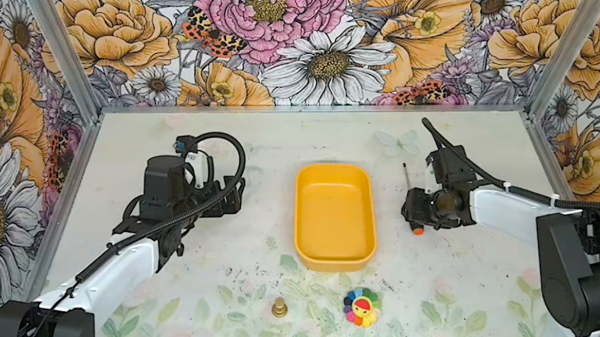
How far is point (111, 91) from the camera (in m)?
1.238
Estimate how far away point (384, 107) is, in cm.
129.2
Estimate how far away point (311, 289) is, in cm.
92.1
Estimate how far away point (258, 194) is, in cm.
107.4
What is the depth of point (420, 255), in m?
0.967
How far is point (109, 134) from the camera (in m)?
1.196
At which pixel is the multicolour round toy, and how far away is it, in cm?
(362, 307), 88.5 cm
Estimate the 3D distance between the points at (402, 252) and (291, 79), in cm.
52.2
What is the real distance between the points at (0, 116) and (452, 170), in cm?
85.1
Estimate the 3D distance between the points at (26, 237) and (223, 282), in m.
0.435
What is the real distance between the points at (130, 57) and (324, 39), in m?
0.484
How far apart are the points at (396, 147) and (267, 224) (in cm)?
38.8
